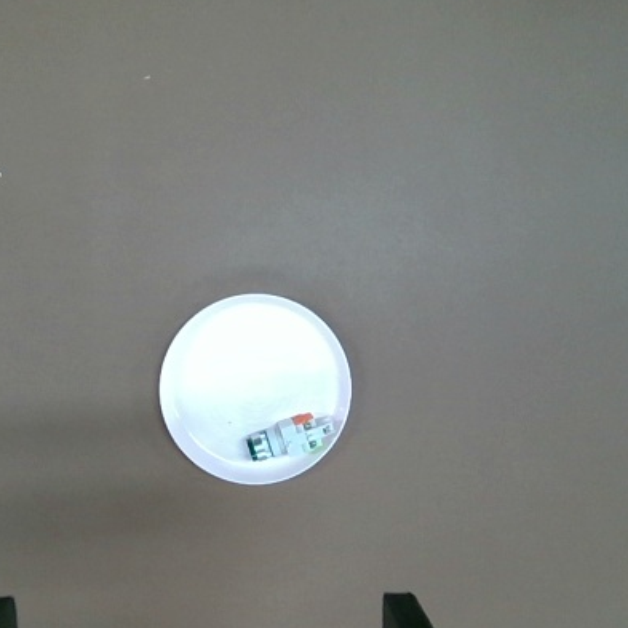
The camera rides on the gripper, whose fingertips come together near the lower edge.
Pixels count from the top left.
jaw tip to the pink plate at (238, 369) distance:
44.4 cm.
